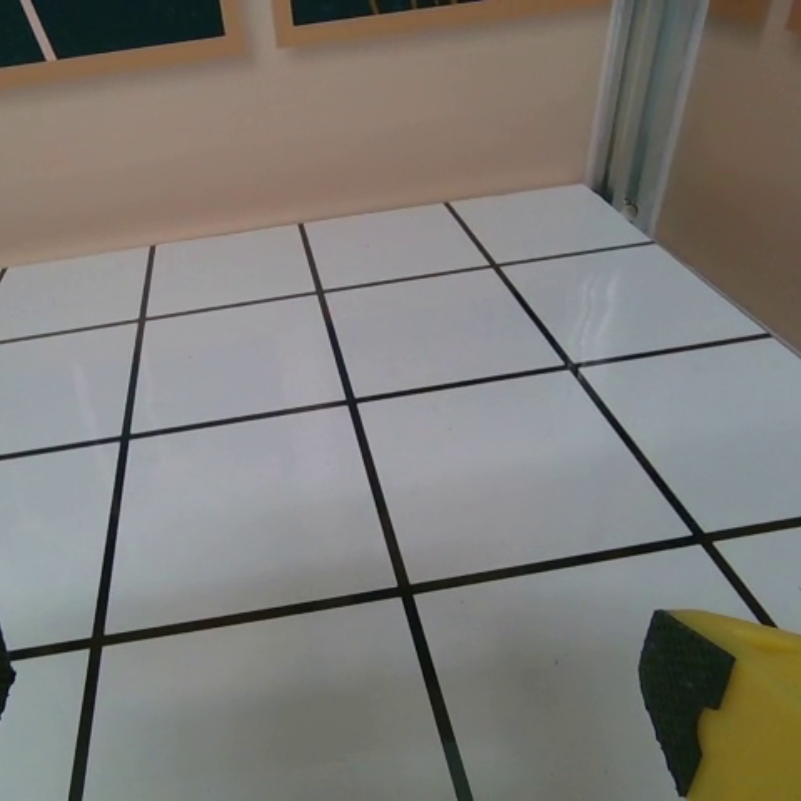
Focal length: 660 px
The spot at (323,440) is 0.0 cm above the countertop.
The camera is 18.1 cm above the countertop.
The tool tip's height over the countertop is 9.6 cm.
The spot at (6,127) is 7.8 cm above the countertop.
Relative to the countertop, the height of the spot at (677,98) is 4.9 cm.
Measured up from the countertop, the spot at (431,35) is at 9.6 cm.
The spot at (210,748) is 0.0 cm above the countertop.
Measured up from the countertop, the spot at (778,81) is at 7.3 cm.
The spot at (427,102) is 5.6 cm above the countertop.
